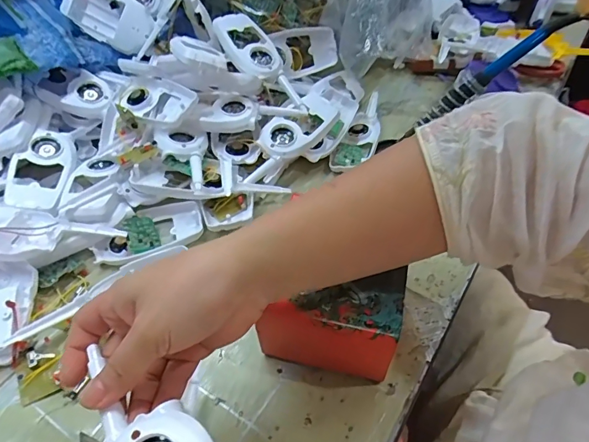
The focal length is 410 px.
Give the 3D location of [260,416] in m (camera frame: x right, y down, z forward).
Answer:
(-0.027, 0.157, 0.331)

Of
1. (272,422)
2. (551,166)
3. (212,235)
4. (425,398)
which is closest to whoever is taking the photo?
(551,166)

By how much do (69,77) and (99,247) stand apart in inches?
9.51

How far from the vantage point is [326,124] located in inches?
19.86

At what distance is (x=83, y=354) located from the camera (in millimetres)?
253

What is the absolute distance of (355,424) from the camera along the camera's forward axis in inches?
12.81

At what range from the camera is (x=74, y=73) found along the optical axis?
1.750 ft

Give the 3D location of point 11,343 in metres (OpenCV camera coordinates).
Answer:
(-0.236, 0.103, 0.355)

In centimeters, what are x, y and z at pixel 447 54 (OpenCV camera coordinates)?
(23.5, -25.5, 63.4)

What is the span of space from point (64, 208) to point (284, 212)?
28.3 cm

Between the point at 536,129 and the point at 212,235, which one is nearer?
the point at 536,129

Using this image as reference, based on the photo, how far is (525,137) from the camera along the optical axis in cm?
24.9

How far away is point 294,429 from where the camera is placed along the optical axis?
1.067ft

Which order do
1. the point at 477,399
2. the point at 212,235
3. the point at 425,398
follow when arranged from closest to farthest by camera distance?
the point at 477,399 → the point at 212,235 → the point at 425,398

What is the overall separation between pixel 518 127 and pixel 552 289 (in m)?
0.12

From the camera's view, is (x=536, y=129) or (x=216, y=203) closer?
(x=536, y=129)

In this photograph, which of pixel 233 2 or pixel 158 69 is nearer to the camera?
pixel 158 69

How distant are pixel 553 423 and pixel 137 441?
0.25 meters

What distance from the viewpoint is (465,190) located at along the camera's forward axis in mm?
244

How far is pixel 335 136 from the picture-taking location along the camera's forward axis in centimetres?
53.4

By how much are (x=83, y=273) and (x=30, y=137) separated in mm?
171

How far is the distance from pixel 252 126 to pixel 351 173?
25.3cm

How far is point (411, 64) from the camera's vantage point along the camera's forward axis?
25.81 inches
